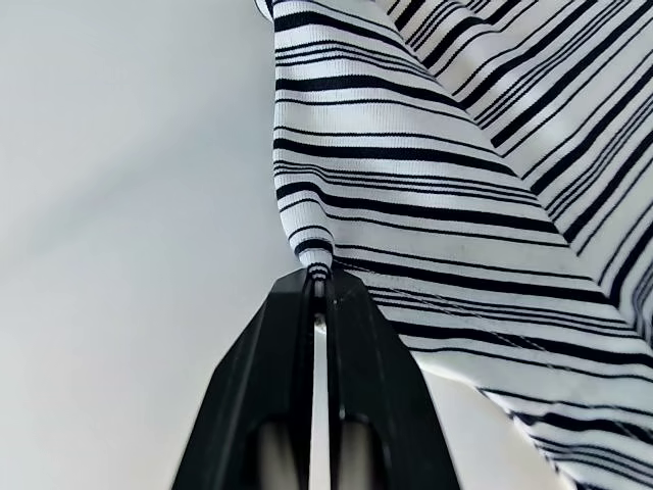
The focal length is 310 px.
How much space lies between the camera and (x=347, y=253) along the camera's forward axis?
0.369 feet

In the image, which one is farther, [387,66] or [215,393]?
[387,66]

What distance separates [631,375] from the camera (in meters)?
0.131

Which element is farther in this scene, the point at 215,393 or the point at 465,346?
the point at 465,346

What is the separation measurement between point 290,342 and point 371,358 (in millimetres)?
17

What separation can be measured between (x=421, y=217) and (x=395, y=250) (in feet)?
0.056

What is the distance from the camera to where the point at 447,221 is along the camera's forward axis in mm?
119

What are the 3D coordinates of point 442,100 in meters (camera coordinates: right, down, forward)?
(0.045, -0.065, 0.124)

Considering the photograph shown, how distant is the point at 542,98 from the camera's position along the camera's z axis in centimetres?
14.0

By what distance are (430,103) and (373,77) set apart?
0.080 feet

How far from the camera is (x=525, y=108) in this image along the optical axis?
138 mm

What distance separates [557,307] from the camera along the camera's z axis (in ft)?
0.415

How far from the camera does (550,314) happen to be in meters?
0.126

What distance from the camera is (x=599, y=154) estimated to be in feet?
0.454

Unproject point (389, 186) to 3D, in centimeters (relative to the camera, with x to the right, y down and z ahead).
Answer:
(2.3, -3.0, 11.9)

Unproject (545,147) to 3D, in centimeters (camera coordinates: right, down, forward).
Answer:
(9.5, -5.1, 13.6)

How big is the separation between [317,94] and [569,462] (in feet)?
0.598

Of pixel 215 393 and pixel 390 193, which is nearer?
pixel 215 393

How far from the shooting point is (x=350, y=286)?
8.1 cm

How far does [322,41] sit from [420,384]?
0.417 ft

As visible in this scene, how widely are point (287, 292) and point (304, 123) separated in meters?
0.076
